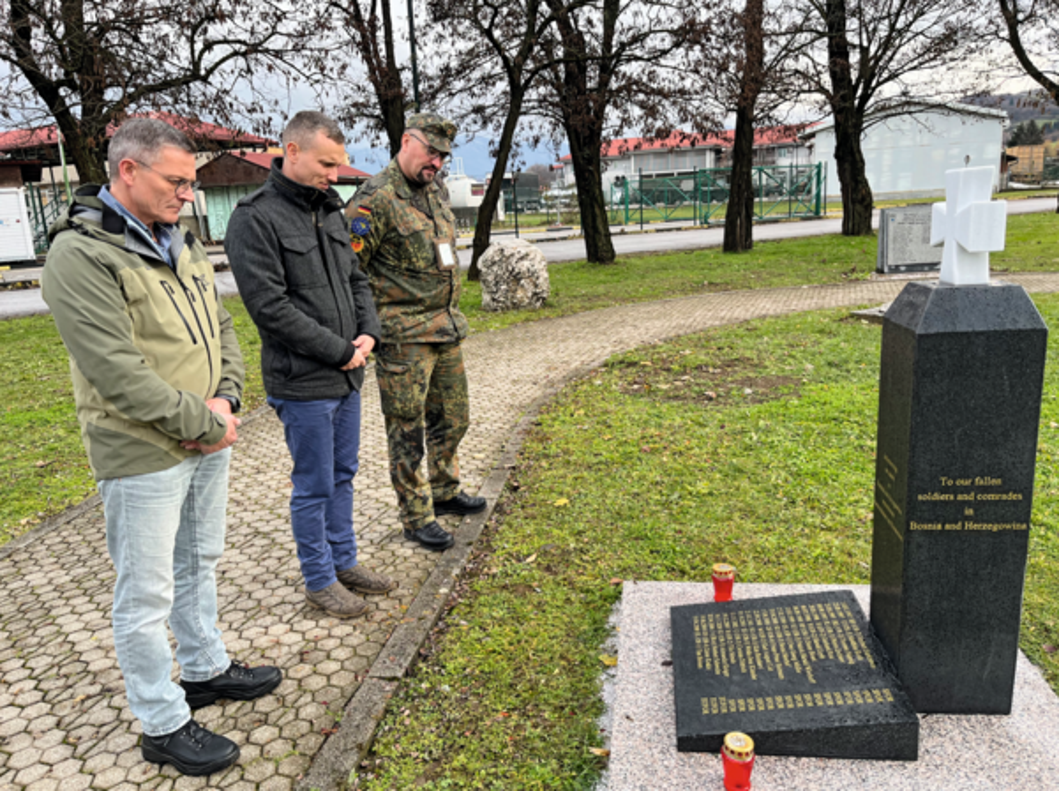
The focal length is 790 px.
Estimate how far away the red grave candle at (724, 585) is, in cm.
338.5
